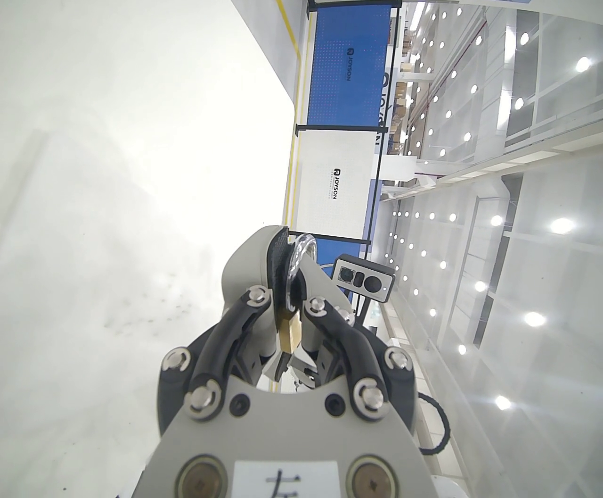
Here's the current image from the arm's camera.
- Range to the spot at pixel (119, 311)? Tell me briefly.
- Depth: 20 centimetres.
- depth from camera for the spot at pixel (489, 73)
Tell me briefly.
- I'd say 393 centimetres.
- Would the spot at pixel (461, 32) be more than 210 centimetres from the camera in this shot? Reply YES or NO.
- YES
